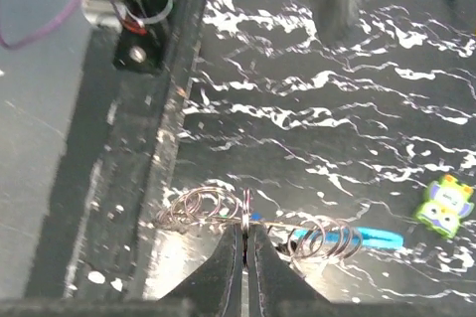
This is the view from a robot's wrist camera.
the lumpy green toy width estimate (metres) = 0.054
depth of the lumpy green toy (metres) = 0.476
